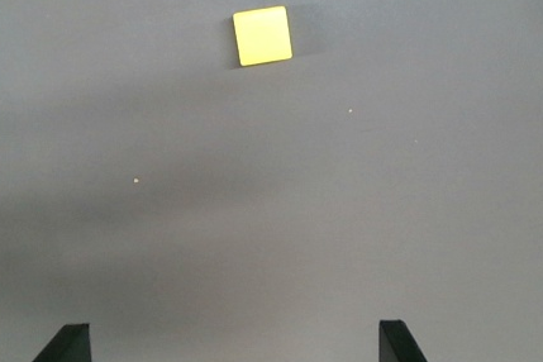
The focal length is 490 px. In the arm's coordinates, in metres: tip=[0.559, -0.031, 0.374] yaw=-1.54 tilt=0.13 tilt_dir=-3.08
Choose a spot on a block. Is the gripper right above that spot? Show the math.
Block: at (262, 37)
Spot straight below the gripper: (252, 123)
Offset right in the picture ≈ 0.012 m
Offset up in the picture ≈ 0.091 m
Picture right, in the arm's axes = (cos(yaw), sin(yaw)) = (cos(-1.54), sin(-1.54)) = (0.031, -1.000)
Picture up, in the arm's axes = (-sin(yaw), cos(yaw)) = (1.000, 0.031)
Move = offset right · picture right + offset up · picture up = 0.012 · (0.031, -1.000) + 0.091 · (1.000, 0.031) = (0.091, -0.009) m
New position = tip + move = (0.559, -0.031) + (0.091, -0.009) = (0.650, -0.040) m
Distance to move = √(0.091² + (-0.009)²) = 0.091 m
Lined up (within 0.02 m)? 0.091 ≥ 0.02, so no
